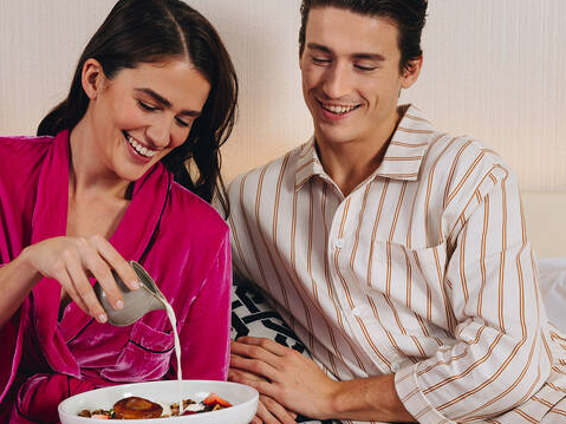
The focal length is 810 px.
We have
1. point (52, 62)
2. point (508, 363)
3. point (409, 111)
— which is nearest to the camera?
point (508, 363)

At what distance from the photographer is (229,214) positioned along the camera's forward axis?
6.06ft

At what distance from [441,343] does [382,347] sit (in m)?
0.12

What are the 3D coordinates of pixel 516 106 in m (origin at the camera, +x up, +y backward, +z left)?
(0.30, -2.33, -0.66)

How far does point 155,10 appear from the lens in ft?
4.95

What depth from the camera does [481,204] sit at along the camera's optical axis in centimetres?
156

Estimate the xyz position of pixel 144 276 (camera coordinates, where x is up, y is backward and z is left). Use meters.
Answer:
(-0.10, -1.22, 0.21)

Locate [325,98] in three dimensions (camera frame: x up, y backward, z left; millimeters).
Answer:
(230, -1651, -86)

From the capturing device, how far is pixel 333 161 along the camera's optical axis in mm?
1751

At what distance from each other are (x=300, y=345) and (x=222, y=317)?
0.25m

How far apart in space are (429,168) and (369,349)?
0.38m

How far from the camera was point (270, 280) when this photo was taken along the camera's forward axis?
1.80 m

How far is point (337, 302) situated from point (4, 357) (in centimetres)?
66

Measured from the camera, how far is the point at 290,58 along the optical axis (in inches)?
87.8

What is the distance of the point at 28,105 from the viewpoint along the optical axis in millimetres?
2161

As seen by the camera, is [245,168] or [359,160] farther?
[245,168]

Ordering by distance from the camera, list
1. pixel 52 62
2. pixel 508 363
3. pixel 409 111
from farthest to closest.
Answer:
pixel 52 62
pixel 409 111
pixel 508 363

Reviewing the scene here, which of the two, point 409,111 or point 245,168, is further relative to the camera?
point 245,168

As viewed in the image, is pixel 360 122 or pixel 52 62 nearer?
pixel 360 122

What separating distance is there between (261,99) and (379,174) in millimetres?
682

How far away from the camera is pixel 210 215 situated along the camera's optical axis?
1611 mm

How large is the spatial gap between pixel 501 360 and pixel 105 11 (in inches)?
53.7

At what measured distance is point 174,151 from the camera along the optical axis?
67.5 inches
